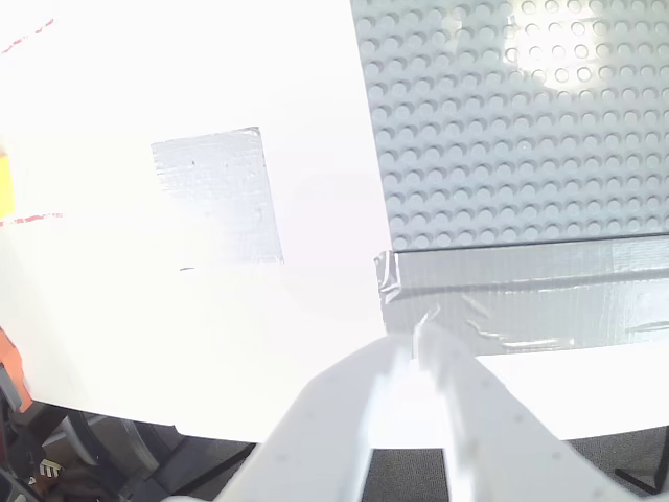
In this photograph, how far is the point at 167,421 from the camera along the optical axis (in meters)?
0.282

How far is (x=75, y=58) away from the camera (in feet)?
0.699

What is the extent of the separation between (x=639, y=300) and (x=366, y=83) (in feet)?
0.441

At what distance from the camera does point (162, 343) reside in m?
0.260

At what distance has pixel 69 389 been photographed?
29.6 cm

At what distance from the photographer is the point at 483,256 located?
0.209 m

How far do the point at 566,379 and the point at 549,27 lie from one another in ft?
0.469

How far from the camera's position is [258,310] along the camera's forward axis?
24.0 centimetres

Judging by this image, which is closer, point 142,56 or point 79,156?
point 142,56

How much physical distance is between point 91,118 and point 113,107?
0.015 metres

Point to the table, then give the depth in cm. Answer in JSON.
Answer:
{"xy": [158, 334], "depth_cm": 25.9}

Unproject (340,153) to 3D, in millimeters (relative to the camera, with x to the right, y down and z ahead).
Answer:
(-10, -28, 208)

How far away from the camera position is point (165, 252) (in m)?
0.240

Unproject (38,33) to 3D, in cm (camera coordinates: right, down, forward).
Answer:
(-15.8, -9.4, 21.2)

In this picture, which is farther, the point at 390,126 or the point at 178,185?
the point at 178,185

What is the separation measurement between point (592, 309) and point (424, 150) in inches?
3.57

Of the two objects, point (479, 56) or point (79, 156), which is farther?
point (79, 156)

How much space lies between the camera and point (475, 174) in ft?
0.649
